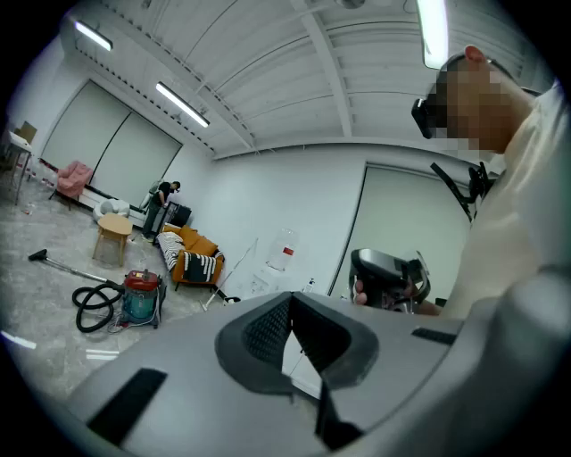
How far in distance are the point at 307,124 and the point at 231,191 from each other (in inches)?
73.17

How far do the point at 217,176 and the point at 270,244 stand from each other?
2686 millimetres

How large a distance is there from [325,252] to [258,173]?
1854 mm

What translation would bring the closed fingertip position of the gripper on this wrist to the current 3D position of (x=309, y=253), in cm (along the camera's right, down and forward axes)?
(22.1, 22.0, 136.6)

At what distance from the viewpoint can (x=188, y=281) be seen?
4.910 feet

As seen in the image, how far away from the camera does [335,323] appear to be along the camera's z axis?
63 mm

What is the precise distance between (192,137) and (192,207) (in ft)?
6.462

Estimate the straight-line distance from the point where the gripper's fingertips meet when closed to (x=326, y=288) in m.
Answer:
1.340

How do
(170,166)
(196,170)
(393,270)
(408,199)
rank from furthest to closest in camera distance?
(196,170)
(170,166)
(408,199)
(393,270)

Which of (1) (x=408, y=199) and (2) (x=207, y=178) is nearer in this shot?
(1) (x=408, y=199)

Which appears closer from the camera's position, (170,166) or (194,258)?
(194,258)

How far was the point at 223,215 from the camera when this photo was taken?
8.033ft

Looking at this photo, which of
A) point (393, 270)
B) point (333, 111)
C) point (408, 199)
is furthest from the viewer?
point (333, 111)

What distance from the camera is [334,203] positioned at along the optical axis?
1524 millimetres

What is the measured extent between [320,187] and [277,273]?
1.155m

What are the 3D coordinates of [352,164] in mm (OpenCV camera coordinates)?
(829, -823, 1561)

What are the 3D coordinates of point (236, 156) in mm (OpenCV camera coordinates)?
(-1285, -1793, 3036)

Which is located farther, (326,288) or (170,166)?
(170,166)

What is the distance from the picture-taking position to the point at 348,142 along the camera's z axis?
1568 millimetres

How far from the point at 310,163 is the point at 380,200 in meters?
1.087

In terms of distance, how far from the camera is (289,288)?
1.416 m

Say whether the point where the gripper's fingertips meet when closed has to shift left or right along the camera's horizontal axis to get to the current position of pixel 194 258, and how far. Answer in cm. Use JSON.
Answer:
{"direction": "left", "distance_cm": 123.4}

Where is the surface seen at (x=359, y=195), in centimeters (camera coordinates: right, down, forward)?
(81.6, -38.7, 144.4)

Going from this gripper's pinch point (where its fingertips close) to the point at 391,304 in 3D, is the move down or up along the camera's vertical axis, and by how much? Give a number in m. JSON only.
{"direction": "down", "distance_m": 0.065}

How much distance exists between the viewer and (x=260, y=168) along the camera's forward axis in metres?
2.401

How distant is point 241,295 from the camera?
66.79 inches

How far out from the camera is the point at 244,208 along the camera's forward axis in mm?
2209
